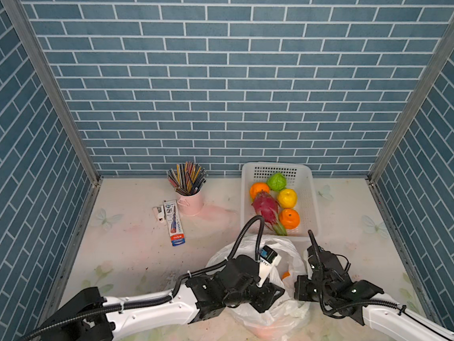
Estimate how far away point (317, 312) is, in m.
0.878
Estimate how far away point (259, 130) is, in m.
1.099
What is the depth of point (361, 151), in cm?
118.1
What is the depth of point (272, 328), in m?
0.774
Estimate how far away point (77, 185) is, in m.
1.147
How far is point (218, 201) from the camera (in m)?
1.163
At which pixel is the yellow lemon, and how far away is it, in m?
(287, 197), 1.080 m
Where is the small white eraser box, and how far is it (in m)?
(159, 214), 1.082 m
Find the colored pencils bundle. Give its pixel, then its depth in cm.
(186, 178), 105.5 cm
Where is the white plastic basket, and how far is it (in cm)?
(299, 177), 116.1 cm
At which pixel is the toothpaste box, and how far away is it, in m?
(173, 219), 1.079 m
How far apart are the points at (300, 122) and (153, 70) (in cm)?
53.8
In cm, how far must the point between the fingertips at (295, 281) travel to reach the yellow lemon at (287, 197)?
33.1
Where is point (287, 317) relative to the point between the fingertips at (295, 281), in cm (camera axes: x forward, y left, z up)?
-6.9, 4.0, -7.8
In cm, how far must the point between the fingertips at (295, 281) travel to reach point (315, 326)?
13.9
